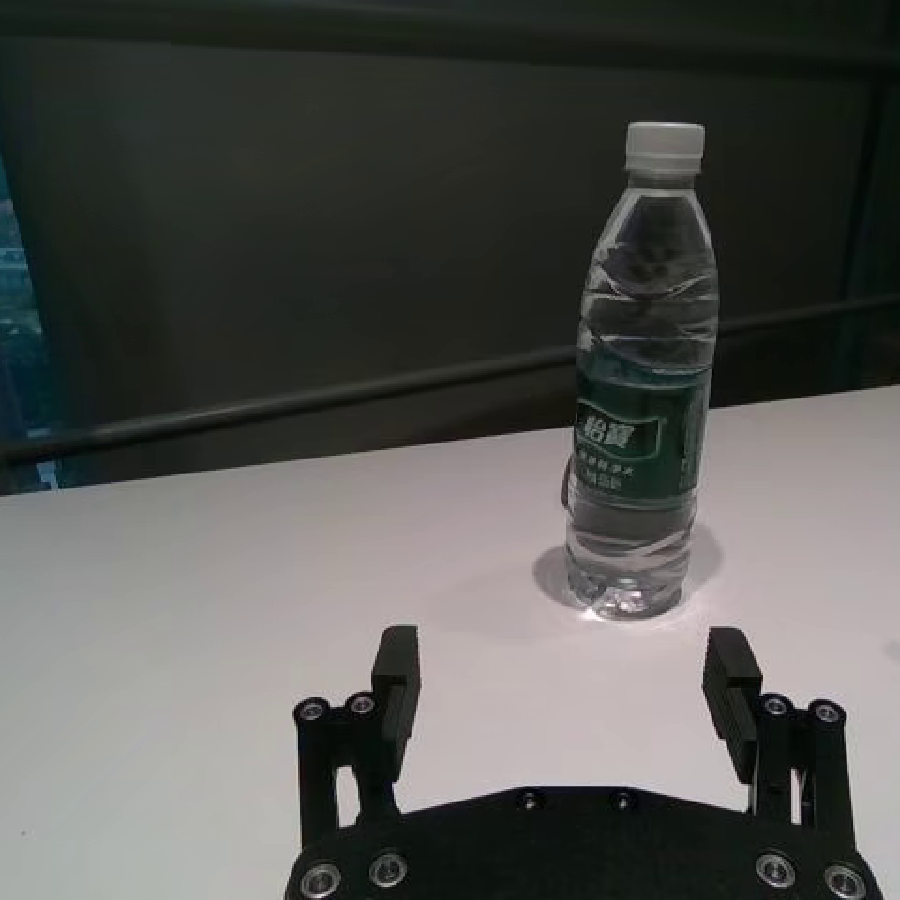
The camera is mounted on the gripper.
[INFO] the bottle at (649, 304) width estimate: 5.9 cm.
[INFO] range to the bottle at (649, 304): 30.7 cm.
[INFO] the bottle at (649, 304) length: 22.5 cm.
